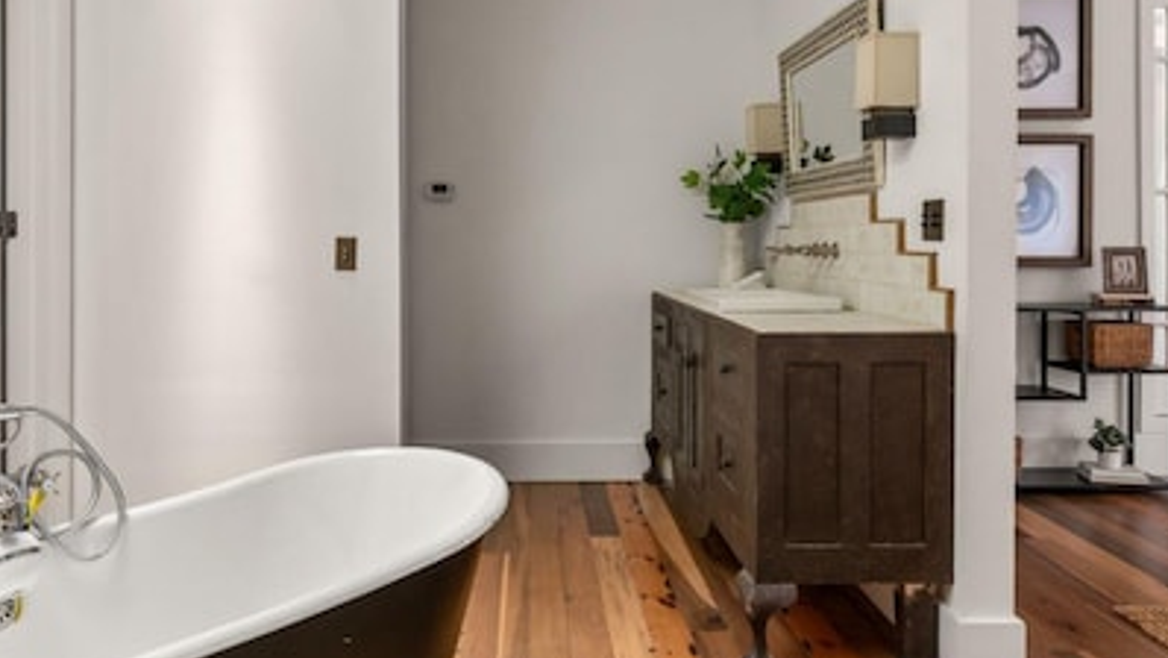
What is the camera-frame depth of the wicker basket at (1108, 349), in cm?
382.4
